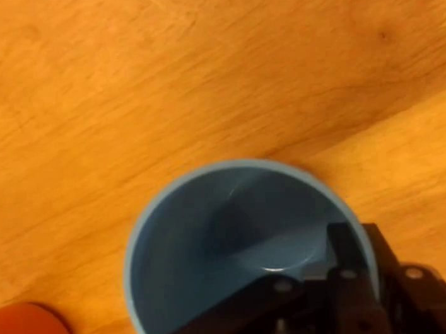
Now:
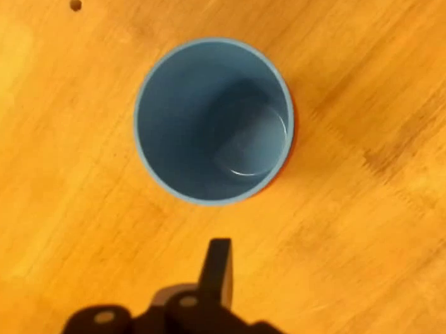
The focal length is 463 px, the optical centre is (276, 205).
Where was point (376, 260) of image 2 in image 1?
out of view
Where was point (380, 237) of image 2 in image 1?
out of view
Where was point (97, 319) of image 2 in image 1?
on the gripper
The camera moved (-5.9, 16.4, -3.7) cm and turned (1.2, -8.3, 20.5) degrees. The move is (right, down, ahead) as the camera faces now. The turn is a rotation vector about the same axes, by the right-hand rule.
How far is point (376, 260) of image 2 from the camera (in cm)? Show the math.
Match in image 1: out of view, so can't triangulate
Depth by eye ~ 32.4 cm
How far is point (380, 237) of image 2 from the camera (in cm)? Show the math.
Match in image 1: out of view, so can't triangulate
Depth by eye ~ 31.9 cm
